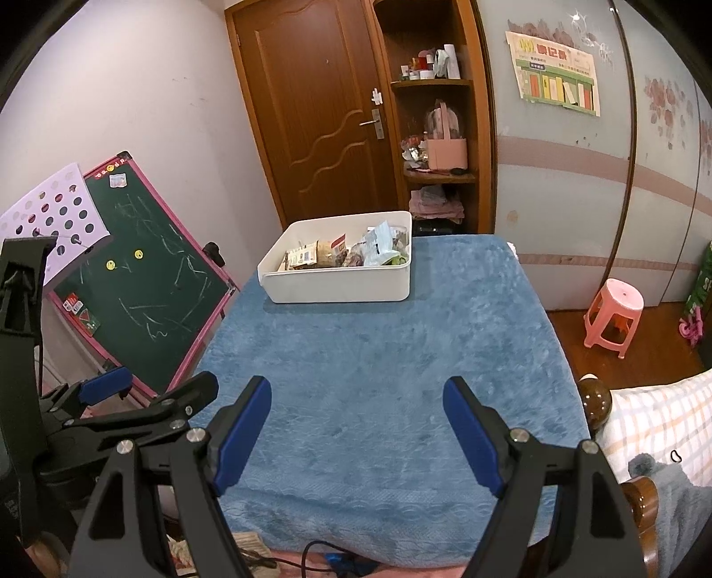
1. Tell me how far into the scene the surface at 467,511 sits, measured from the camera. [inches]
Around 8.8in.
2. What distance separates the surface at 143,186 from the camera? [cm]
About 64.4cm.
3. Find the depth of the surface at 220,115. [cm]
Estimated at 109.0cm.
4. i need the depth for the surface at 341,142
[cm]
I'd say 144.2cm.
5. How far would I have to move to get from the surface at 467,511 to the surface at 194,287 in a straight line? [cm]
91.6cm
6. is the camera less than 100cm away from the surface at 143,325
yes
